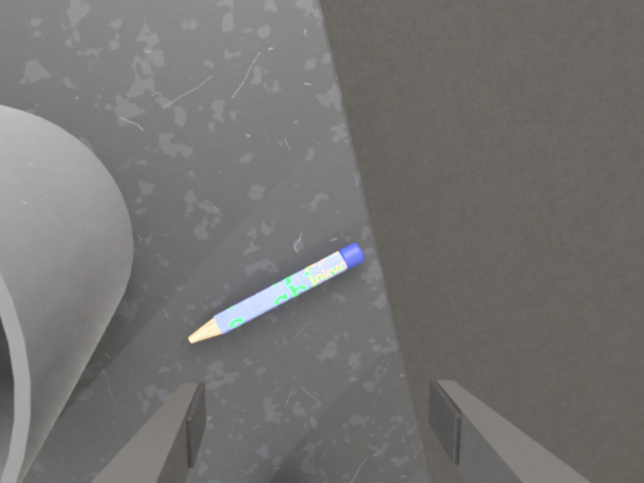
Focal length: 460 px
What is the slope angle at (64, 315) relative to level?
approximately 89 degrees
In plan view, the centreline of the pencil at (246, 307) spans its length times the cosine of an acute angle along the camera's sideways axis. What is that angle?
approximately 25 degrees
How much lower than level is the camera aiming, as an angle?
approximately 73 degrees
